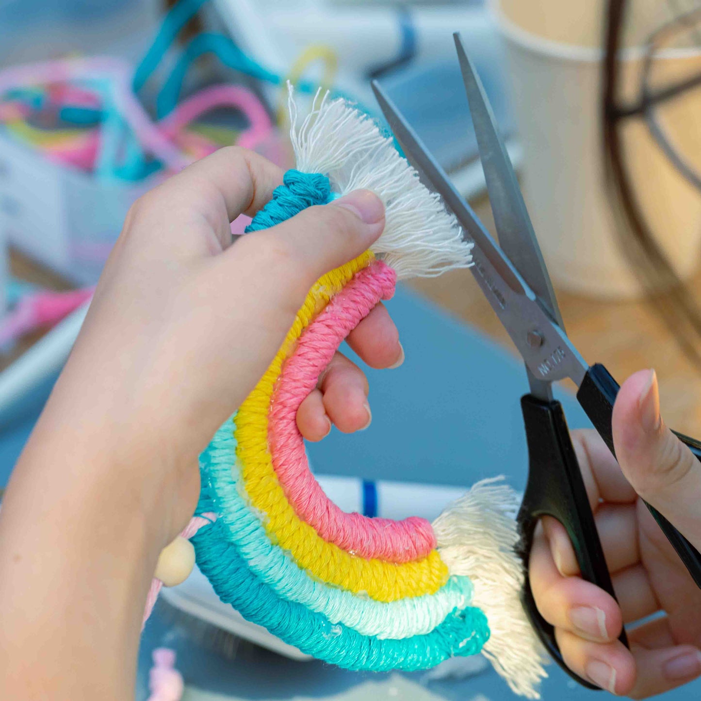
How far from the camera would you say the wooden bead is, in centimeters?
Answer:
about 27cm
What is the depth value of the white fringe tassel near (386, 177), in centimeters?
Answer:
about 28cm
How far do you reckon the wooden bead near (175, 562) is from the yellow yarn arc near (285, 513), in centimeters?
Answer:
about 3cm
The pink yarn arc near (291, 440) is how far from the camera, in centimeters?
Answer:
about 28cm
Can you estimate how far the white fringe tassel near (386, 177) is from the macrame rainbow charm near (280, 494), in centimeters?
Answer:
about 8cm
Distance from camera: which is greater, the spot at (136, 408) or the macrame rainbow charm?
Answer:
the macrame rainbow charm
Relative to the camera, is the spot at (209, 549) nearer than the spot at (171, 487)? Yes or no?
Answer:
no
